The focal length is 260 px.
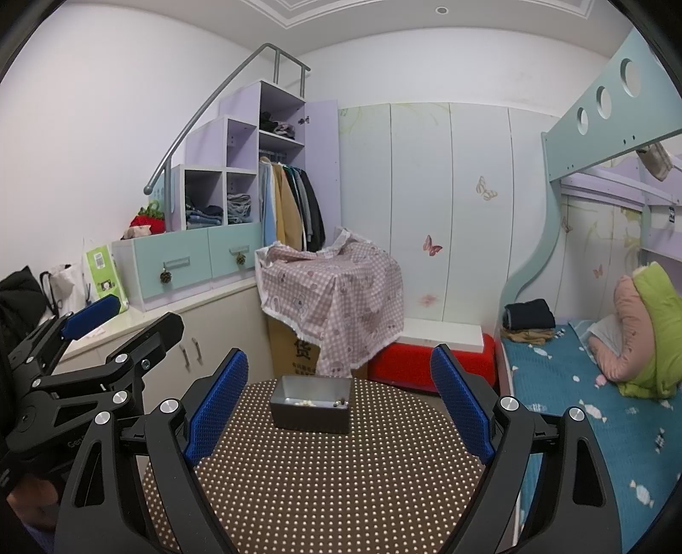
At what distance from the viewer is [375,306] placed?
1368 millimetres

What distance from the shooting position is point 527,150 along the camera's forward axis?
1.154 m

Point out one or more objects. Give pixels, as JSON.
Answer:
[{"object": "blue sheet", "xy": [588, 401]}]

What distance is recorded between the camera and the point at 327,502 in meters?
0.283

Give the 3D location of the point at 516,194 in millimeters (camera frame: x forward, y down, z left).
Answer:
(1270, -549, -1106)

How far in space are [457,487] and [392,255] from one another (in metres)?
1.556

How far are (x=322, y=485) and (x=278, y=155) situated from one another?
1.909 meters

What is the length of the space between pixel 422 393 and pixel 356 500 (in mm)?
1400

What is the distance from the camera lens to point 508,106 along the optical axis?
1122mm

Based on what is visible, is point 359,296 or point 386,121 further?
point 386,121

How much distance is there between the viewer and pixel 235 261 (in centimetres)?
128.0

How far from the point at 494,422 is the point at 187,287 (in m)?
1.210

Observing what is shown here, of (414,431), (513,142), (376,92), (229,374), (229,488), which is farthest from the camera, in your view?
(376,92)

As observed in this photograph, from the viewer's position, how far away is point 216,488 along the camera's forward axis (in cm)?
28.8

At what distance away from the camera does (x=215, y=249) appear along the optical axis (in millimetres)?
1162

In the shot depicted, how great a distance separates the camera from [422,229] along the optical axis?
160.9 cm

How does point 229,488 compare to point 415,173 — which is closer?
point 229,488

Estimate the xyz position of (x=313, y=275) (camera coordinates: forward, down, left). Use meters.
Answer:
(1.150, -0.040, 0.097)
